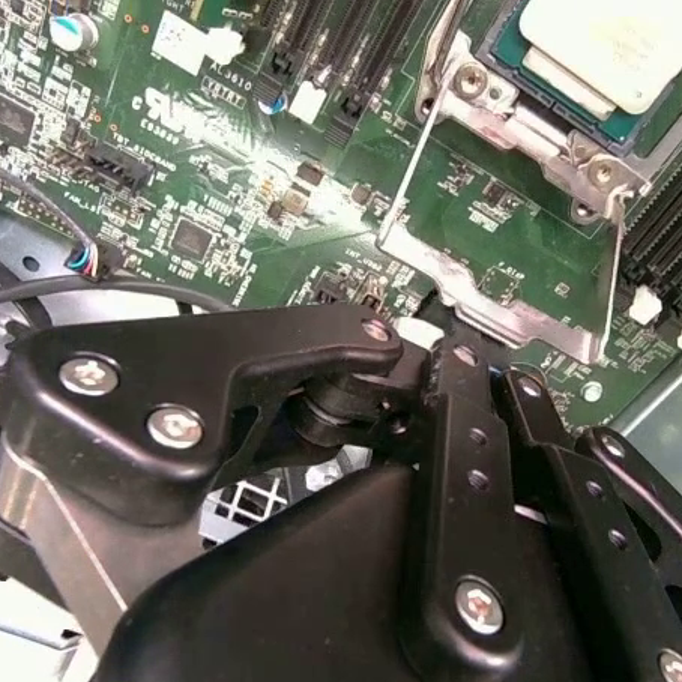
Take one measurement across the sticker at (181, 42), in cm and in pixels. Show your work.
Actual size ≈ 1.1 cm
Opposite edges: (171, 61), (191, 26)
Apparent size = sqrt((191 - 171)^2 + (61 - 26)^2) = 40 px
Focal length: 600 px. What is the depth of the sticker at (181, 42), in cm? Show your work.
Depth = focal length * actual size / apparent size = 600 * 1.1 / 40 = 16.5 cm
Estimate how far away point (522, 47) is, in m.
0.154
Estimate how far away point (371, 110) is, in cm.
16.9
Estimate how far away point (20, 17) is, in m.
0.157
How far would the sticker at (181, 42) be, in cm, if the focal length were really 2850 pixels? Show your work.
Depth = focal length * actual size / apparent size = 2850 * 1.1 / 40 = 78.4 cm
